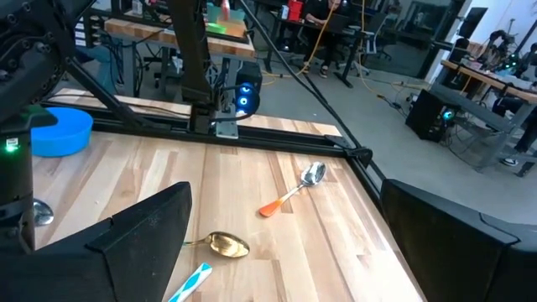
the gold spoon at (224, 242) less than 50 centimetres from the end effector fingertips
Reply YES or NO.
YES

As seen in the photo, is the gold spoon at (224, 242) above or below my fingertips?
below

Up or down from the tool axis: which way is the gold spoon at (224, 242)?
down

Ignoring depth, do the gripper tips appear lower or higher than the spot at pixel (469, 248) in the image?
higher

